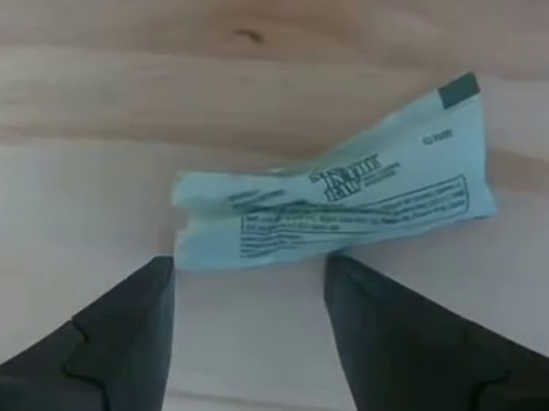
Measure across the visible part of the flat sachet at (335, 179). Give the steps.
Physical size: about 5.4 cm
Endpoints: (186, 216), (485, 143)
Apparent size = sqrt((485 - 186)^2 + (216 - 143)^2) = 308 px
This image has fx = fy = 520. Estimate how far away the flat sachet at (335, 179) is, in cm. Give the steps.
Depth = focal length * physical size / apparent size = 520 * 5.4 / 308 = 9.1 cm
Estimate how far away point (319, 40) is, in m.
0.09
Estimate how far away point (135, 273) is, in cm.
9.5
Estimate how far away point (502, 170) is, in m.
0.09
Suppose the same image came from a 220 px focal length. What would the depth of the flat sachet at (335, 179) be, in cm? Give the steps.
Depth = focal length * physical size / apparent size = 220 * 5.4 / 308 = 3.9 cm
